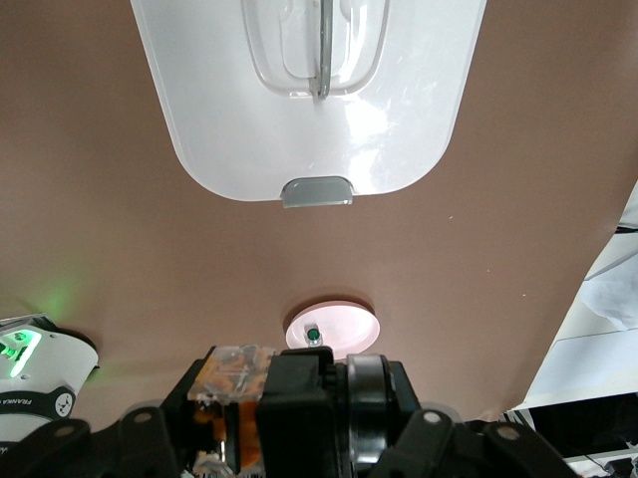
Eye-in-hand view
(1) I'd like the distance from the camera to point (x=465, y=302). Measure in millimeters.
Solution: 760 mm
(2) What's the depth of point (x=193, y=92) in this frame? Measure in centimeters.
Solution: 28.1 cm
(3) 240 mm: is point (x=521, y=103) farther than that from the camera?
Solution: yes
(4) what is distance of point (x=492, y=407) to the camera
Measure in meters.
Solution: 1.143 m
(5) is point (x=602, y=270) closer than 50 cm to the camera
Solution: no
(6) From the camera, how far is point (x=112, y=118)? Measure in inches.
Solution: 17.3 in
